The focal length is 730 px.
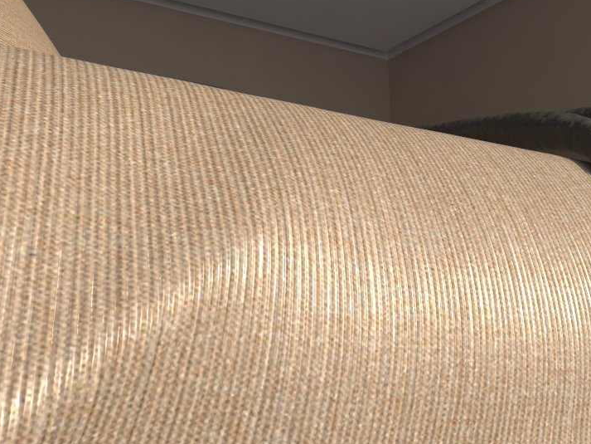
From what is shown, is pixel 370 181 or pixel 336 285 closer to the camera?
pixel 336 285

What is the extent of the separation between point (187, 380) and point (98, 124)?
101 millimetres

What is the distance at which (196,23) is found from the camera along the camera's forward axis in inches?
162

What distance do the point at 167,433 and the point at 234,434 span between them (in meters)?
0.02

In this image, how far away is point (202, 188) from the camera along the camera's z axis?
264 mm

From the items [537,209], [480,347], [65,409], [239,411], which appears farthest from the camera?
[537,209]

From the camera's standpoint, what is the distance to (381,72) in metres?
4.62

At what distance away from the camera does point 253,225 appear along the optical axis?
0.84ft

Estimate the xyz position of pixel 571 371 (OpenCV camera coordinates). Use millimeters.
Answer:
(121, 66, 314)

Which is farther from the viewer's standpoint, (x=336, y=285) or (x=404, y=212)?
(x=404, y=212)

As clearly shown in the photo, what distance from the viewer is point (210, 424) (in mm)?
235

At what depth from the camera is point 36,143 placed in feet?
0.81

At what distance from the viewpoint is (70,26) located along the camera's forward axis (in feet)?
12.4

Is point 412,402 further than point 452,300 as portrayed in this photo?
No

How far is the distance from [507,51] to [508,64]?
8 cm

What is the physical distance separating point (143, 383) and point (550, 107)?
12.1 ft

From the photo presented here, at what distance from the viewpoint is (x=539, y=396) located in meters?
0.30

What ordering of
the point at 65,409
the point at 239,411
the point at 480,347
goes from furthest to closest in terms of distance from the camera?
the point at 480,347 > the point at 239,411 > the point at 65,409

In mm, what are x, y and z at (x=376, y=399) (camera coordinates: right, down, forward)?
(30, 65, 265)

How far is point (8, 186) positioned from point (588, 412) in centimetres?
25

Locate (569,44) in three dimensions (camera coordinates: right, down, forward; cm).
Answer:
(137, -88, 355)

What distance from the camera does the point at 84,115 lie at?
269 millimetres

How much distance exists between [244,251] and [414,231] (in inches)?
3.4
